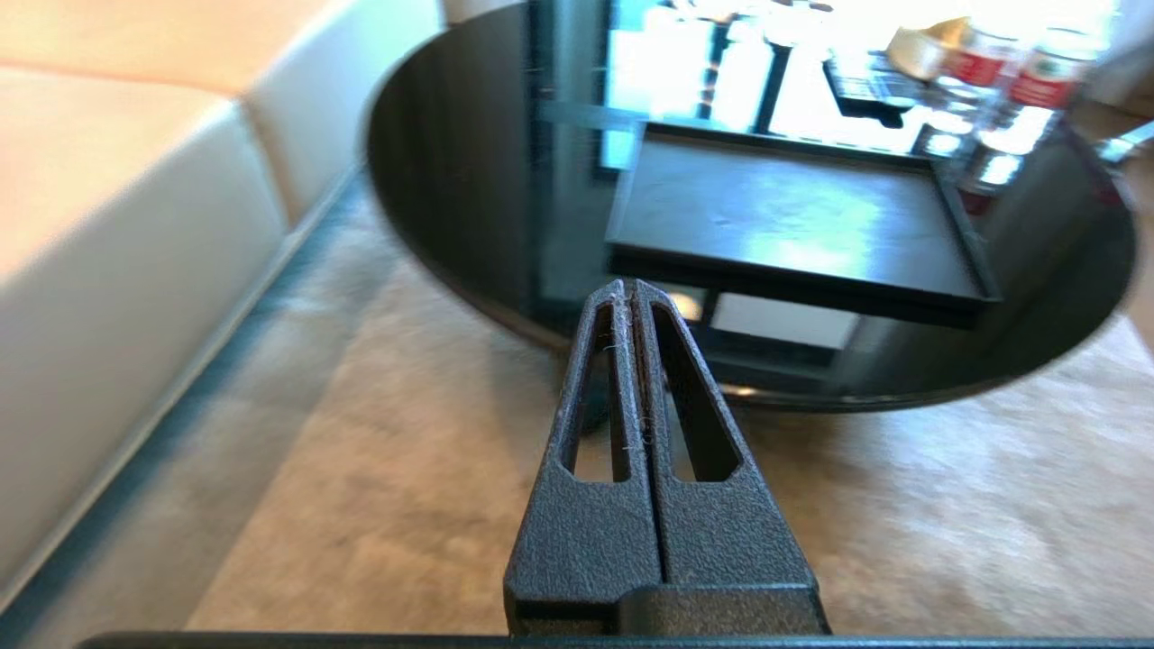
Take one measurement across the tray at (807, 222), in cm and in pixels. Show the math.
Physical size ≈ 36.5 cm
Edges: (617, 195), (983, 248)
Apparent size = √((983 − 617)² + (248 − 195)²) = 370 px
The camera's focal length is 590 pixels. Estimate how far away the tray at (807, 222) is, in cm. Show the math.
Distance = focal length × physical size ÷ apparent size = 590 × 36.5 ÷ 370 = 58.2 cm
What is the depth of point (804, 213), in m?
0.618
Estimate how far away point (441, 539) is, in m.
0.821
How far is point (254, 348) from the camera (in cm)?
105.5
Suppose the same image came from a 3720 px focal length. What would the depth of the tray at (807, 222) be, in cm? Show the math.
Distance = focal length × physical size ÷ apparent size = 3720 × 36.5 ÷ 370 = 367.0 cm
